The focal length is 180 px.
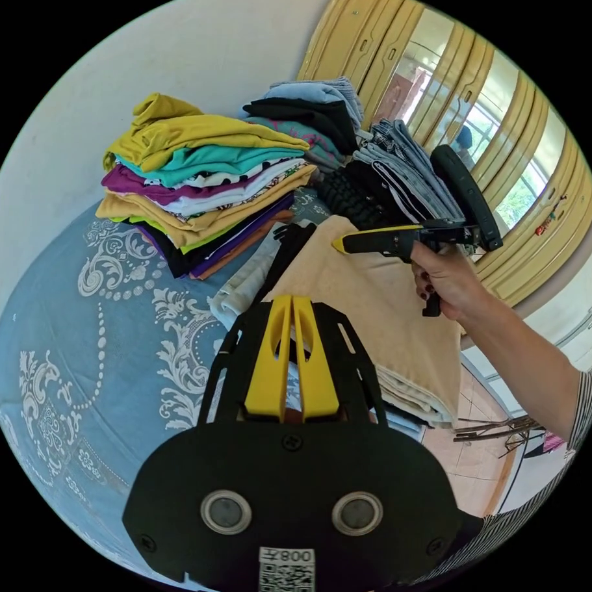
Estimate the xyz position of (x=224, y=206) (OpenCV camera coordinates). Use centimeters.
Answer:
(-10.9, -14.0, 25.1)

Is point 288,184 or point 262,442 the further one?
point 288,184

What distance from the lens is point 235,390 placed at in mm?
64

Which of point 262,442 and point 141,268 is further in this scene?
point 141,268

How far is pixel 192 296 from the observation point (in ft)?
0.975

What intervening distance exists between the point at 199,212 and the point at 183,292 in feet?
0.504

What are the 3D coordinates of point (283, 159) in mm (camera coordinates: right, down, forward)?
(-26, -291, 328)

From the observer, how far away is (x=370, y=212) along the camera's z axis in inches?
18.62

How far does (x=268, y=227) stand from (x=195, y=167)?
0.228 metres

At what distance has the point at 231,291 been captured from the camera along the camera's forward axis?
0.886 feet

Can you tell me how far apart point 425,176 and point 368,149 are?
0.176 m

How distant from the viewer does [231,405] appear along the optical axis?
0.059m

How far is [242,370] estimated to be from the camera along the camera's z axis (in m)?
0.072

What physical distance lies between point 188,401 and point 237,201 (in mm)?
321

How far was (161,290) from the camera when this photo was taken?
285 mm

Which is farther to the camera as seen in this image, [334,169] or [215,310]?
[334,169]

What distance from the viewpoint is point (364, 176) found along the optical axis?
44.3cm

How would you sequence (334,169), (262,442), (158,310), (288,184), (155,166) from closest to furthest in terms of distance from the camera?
(262,442) → (155,166) → (158,310) → (288,184) → (334,169)

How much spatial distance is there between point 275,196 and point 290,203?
11.1 centimetres

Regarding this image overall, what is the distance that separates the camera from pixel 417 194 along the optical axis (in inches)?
14.88

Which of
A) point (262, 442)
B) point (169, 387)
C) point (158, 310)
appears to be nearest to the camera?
point (262, 442)

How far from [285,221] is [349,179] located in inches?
10.46

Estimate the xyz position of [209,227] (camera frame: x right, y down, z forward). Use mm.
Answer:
(-130, -105, 248)
